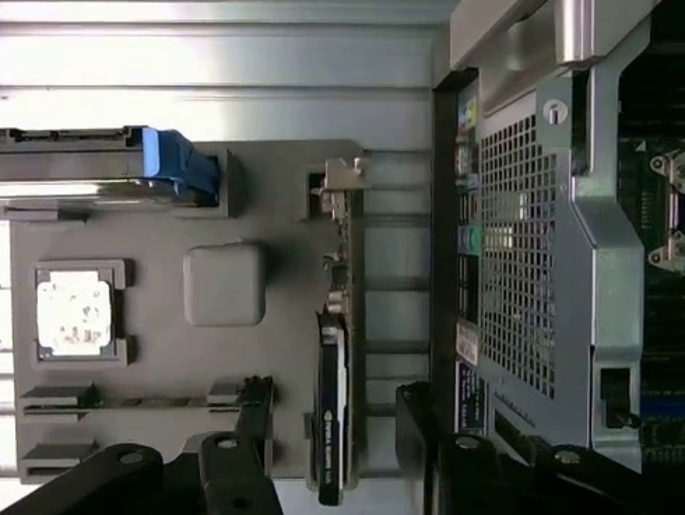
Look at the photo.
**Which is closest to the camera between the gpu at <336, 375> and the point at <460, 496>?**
the point at <460, 496>

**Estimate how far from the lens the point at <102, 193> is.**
192 millimetres

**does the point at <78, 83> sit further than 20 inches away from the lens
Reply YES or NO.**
NO

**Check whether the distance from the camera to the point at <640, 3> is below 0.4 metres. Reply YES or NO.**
YES

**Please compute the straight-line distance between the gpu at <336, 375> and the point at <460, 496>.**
180 millimetres

